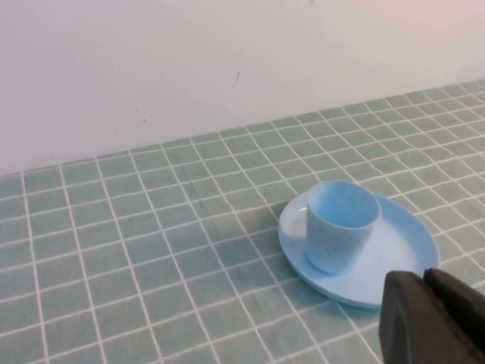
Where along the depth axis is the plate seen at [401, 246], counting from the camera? 53.9 cm
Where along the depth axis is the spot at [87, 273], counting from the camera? 48.4 cm
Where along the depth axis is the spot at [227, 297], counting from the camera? 47.3 cm
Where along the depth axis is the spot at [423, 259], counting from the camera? 52.1 cm
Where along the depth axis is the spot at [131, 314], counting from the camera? 45.1 cm
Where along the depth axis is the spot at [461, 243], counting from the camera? 55.8 cm
